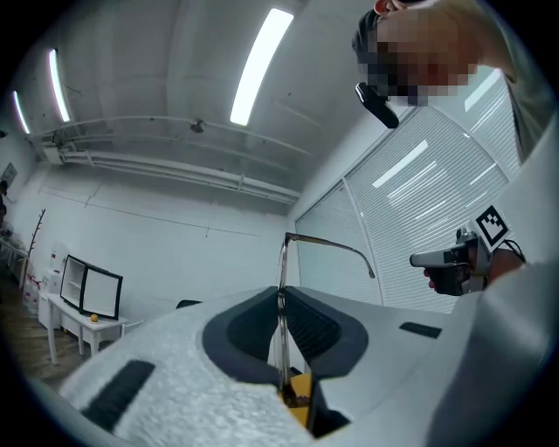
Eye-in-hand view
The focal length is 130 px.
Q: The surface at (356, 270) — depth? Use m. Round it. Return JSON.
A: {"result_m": 1.03}
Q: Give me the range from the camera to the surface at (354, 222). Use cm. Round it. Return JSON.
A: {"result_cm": 116}
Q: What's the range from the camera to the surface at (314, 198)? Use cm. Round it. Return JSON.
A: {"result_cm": 183}
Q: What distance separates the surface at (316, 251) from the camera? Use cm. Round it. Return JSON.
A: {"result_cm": 159}
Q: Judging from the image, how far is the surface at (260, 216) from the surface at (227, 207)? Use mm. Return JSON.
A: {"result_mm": 599}
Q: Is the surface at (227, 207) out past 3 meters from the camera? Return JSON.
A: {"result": false}
